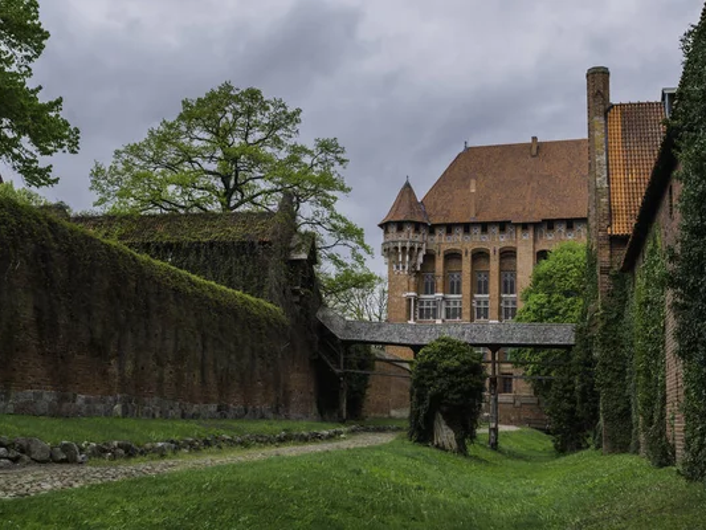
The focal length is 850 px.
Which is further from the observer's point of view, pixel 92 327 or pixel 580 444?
pixel 580 444

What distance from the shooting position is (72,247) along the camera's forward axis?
60.8ft

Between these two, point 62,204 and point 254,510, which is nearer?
point 254,510

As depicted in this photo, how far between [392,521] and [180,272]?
15136 millimetres

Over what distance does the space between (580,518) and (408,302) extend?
63.5m

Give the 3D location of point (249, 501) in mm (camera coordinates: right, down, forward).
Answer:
(-1142, 2613, 9411)

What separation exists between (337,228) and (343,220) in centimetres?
52

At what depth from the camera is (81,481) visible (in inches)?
407

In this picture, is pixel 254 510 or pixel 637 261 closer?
pixel 254 510

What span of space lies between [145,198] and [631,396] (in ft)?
84.5

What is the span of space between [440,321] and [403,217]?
948 centimetres

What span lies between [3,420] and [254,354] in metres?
16.9

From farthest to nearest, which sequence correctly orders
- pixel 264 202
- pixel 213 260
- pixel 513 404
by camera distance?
1. pixel 513 404
2. pixel 264 202
3. pixel 213 260

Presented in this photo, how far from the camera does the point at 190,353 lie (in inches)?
969

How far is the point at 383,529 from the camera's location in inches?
390

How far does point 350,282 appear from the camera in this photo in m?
42.5

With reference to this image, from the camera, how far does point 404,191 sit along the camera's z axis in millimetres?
74905

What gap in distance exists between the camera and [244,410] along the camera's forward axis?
28.7m

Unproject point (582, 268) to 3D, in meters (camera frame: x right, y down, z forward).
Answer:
(15.25, 0.22, 57.06)

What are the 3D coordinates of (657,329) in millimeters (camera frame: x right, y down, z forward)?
(6281, 1325, 17709)

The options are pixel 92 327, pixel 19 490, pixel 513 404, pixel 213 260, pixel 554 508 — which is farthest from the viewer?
pixel 513 404

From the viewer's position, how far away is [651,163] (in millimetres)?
27346

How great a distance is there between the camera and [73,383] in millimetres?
18270
